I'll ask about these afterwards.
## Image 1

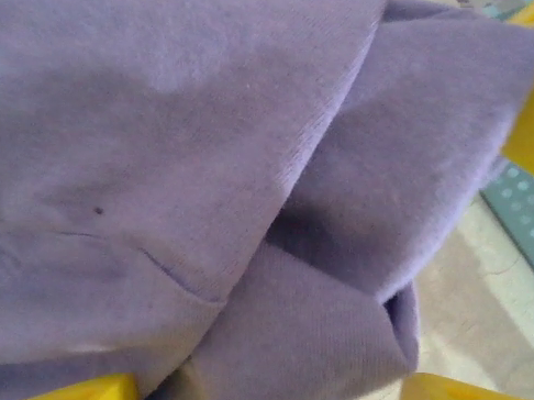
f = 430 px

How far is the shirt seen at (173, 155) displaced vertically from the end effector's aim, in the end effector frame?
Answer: 52 mm up
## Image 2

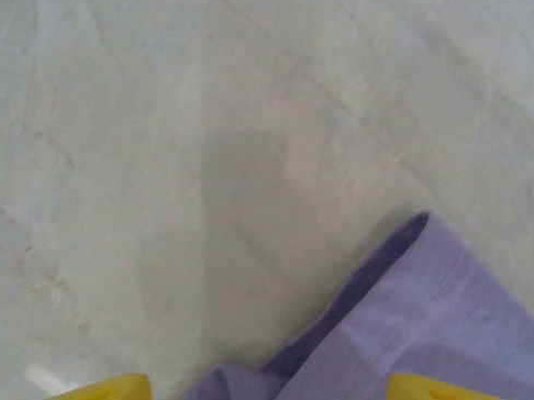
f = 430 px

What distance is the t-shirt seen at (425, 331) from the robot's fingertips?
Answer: roughly 66 mm
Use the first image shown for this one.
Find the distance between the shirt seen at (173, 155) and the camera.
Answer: roughly 73 mm
